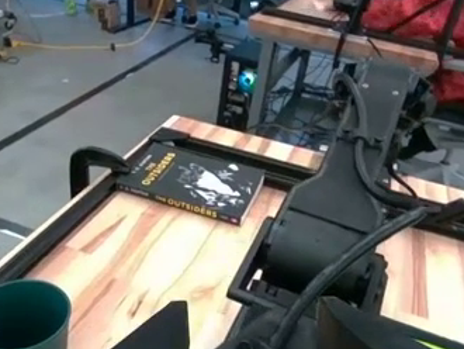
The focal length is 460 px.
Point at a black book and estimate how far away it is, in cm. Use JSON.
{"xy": [210, 186], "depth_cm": 74.6}
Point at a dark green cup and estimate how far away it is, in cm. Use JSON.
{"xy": [16, 327], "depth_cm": 41.9}
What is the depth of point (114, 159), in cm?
74.0
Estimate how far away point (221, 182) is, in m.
0.76
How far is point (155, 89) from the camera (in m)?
3.38
